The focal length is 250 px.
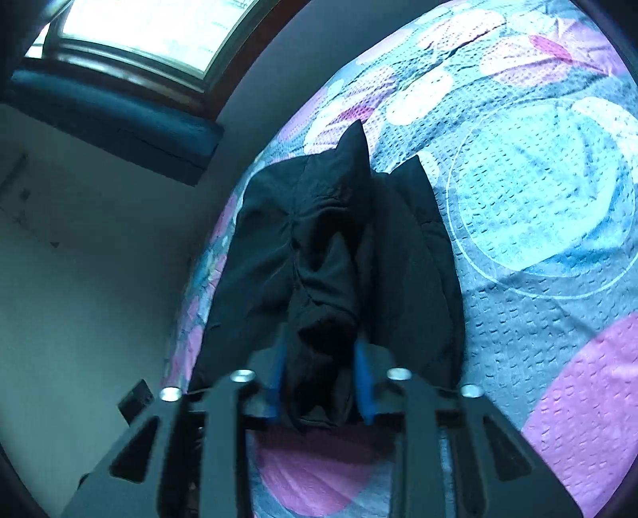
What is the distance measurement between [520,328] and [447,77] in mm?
275

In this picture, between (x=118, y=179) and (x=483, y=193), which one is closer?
(x=483, y=193)

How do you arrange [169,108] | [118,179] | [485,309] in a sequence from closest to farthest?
1. [485,309]
2. [169,108]
3. [118,179]

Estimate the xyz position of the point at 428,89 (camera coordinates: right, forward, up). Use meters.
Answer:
(0.129, 0.217, 0.214)

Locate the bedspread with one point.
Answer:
(538,239)

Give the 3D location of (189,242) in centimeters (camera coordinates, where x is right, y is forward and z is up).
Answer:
(-74.8, 124.9, 13.7)

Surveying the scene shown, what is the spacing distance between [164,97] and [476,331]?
99.1 centimetres

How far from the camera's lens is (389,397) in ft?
0.230

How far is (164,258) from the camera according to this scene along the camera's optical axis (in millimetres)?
1187

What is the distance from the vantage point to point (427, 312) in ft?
0.471

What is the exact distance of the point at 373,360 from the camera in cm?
8.9

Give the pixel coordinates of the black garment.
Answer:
[322, 278]

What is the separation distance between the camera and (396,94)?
0.856ft

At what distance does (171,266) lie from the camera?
1.214m

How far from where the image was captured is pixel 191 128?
63.4 cm

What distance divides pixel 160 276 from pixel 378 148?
4.352 feet

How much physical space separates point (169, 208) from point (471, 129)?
122.7 centimetres

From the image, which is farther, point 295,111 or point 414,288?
point 295,111

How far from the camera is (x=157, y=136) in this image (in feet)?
1.919
